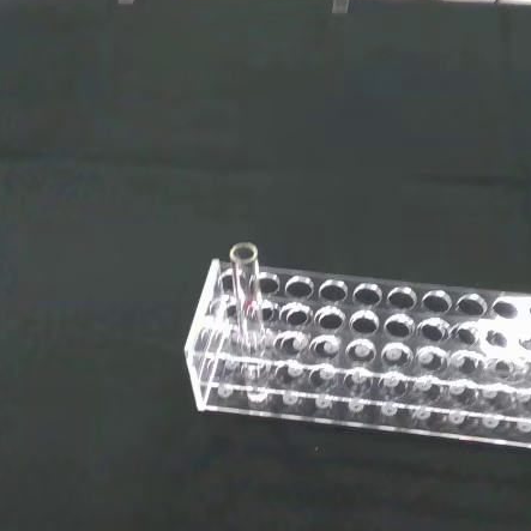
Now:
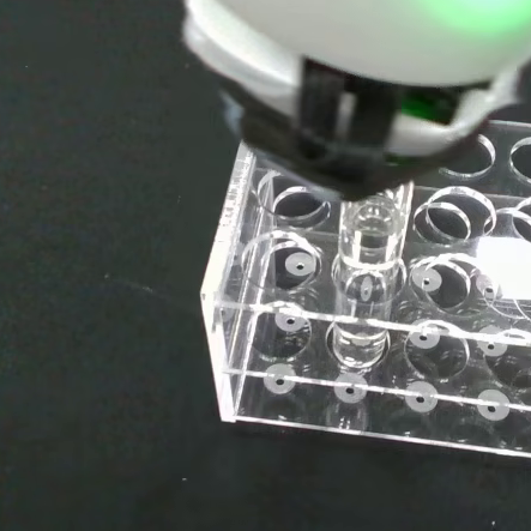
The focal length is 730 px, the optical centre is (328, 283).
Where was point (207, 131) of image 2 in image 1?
[198, 265]
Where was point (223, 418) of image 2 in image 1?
[198, 409]
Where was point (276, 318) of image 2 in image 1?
[225, 361]
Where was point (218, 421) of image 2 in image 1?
[196, 410]
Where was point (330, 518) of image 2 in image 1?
[246, 449]
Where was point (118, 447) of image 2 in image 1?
[152, 421]
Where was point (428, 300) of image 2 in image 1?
[283, 350]
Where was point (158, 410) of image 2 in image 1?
[171, 404]
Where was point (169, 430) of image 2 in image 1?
[176, 413]
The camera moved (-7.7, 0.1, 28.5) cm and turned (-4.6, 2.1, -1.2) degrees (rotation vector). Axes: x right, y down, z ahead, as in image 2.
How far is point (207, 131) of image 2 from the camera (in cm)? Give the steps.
Same point in image 1: (198, 265)
Lens distortion: small
Without the rotation = (198, 265) rotated by (4.6, -2.1, 1.2) degrees = (170, 203)
Shift in y = 203 - 131 = 72 px
Pixels from centre = 203 - 283 = -80 px
Depth = (focal length * move down - pixels from centre * move ahead) / shift = (730 * 0.1 - (-80) * 28.5) / 72 = (73 - (-2280)) / 72 = 2353 / 72 = 32.7 cm
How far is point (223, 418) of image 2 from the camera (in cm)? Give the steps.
Same point in image 1: (198, 409)
Lens distortion: small
Without the rotation = (198, 409) rotated by (4.6, -2.1, 1.2) degrees = (170, 347)
Shift in y = 347 - 418 = -71 px
Pixels from centre = 347 - 283 = 64 px
Depth = (focal length * move down - pixels from centre * move ahead) / shift = (730 * 0.1 - 64 * 28.5) / (-71) = (73 - 1824) / (-71) = -1751 / (-71) = 24.7 cm
